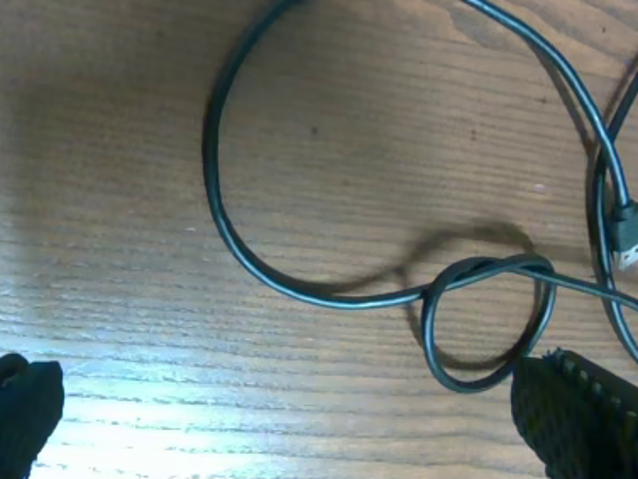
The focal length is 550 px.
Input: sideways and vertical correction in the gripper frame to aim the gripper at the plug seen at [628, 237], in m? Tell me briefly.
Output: You'd move 0.143 meters to the right and 0.045 meters down.
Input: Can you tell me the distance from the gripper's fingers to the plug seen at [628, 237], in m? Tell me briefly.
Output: Around 0.197 meters to the plug seen at [628, 237].
